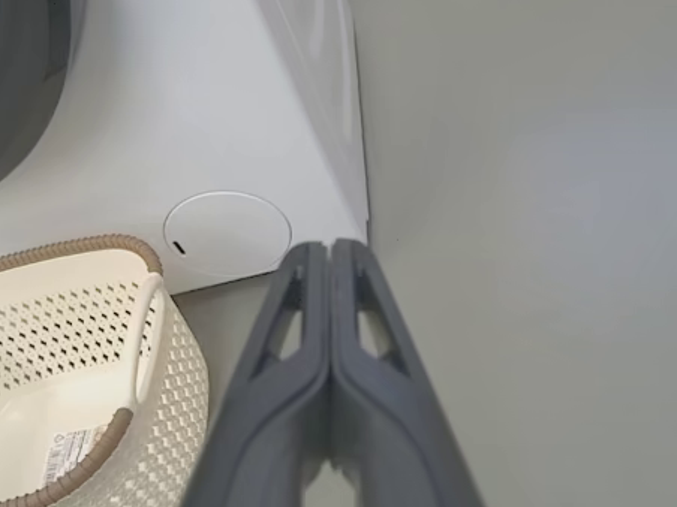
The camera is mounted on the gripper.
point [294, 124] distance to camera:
50.2 cm
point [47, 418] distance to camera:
63.7 cm
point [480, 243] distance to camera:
59.9 cm
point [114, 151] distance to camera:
52.1 cm
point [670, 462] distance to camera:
44.8 cm
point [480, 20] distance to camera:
80.6 cm
